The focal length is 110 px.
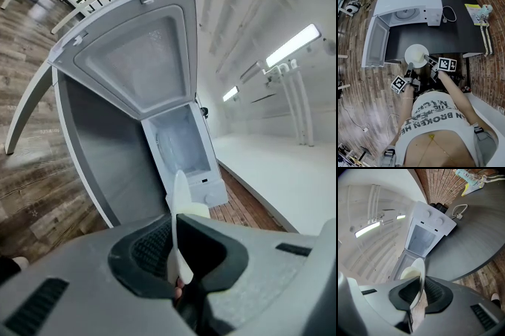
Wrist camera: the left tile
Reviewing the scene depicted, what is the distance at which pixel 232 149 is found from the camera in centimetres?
232.4

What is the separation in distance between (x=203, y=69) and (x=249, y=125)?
121.52 inches

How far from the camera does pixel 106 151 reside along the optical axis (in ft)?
0.745

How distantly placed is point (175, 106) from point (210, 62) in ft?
17.903

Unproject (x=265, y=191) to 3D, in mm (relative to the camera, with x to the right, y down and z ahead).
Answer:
(907, 236, 842)

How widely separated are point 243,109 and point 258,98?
126.1 centimetres

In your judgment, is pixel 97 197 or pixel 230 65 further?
pixel 230 65

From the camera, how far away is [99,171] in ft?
0.633

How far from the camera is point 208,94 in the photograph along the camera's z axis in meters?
3.999

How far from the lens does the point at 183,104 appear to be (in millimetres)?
390

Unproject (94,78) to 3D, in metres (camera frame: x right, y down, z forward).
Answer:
(-0.151, -0.178, 0.164)

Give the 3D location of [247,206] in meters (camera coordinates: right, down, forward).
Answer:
(0.779, 0.394, 0.953)

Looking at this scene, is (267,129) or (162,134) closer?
(162,134)

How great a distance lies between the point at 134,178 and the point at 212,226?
266mm

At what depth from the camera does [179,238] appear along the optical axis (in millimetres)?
102

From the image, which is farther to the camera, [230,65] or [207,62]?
[207,62]

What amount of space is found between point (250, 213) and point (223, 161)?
1263 millimetres

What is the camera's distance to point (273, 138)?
192.2cm

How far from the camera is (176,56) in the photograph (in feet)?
0.570

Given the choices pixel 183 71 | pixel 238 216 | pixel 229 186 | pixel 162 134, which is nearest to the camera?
pixel 183 71

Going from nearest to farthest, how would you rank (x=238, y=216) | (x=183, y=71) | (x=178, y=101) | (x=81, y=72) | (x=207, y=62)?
(x=81, y=72) → (x=183, y=71) → (x=178, y=101) → (x=238, y=216) → (x=207, y=62)

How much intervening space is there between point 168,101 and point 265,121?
3.316 meters

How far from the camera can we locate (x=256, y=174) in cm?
113.4
